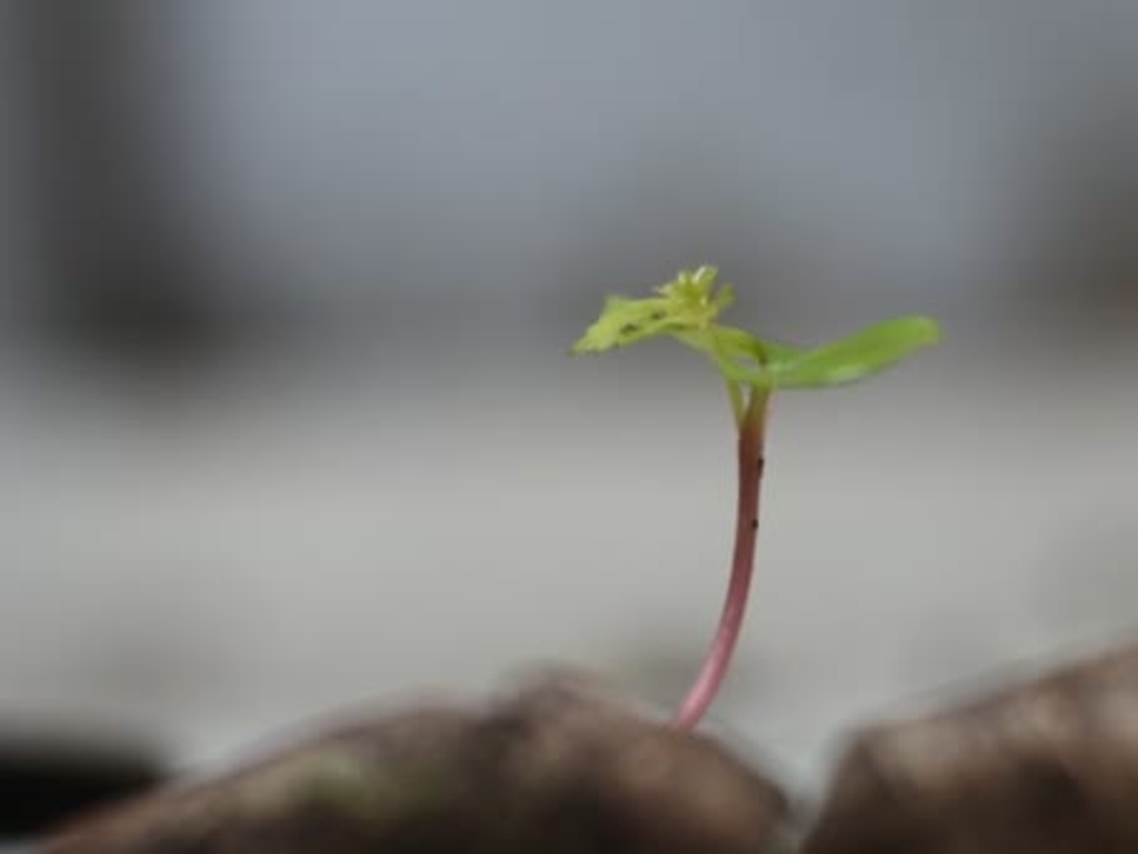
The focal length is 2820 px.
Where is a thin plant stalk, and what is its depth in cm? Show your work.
Position in the image: (737, 560)
Opposite edges: (695, 725), (764, 390)
Size in the image = √((764 − 695)² + (725 − 390)²) = 342 px
Actual size ≈ 3.1 cm
Depth = focal length × actual size / size in the image = 2820 × 3.1 / 342 = 25.6 cm
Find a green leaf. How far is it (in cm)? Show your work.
Position in the image: (852, 355)
Opposite edges: (769, 378), (937, 328)
Size in the image = √((937 − 769)² + (378 − 328)²) = 175 px
Actual size ≈ 1.5 cm
Depth = focal length × actual size / size in the image = 2820 × 1.5 / 175 = 24.2 cm
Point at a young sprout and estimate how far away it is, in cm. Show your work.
Position in the image: (749, 408)
Opposite edges: (690, 727), (714, 268)
Size in the image = √((714 − 690)² + (727 − 268)²) = 460 px
Actual size ≈ 3.9 cm
Depth = focal length × actual size / size in the image = 2820 × 3.9 / 460 = 23.9 cm
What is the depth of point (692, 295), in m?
0.236
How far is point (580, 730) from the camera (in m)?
0.287
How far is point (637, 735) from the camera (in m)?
0.289
